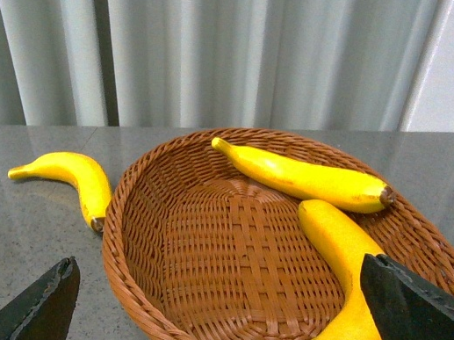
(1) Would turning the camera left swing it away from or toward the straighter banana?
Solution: Away from.
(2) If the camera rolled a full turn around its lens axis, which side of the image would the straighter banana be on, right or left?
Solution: Right.
